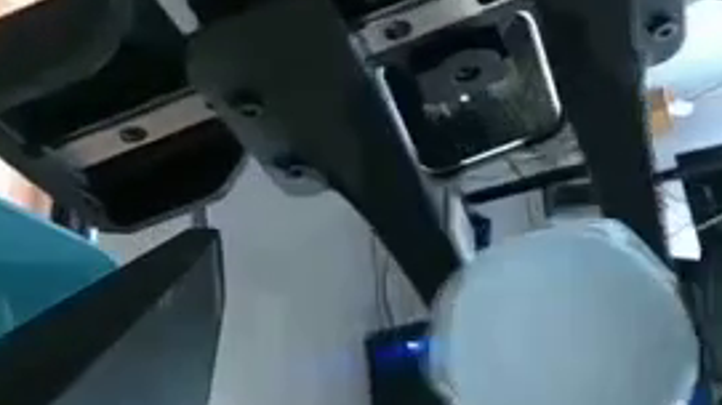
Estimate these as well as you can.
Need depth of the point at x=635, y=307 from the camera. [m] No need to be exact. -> 0.10 m
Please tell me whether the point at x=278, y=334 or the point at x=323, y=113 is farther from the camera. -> the point at x=278, y=334
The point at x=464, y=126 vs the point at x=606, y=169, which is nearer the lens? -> the point at x=606, y=169
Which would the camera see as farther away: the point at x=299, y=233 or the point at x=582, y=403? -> the point at x=299, y=233
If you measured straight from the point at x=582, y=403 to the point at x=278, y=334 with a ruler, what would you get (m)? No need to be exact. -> 2.50 m
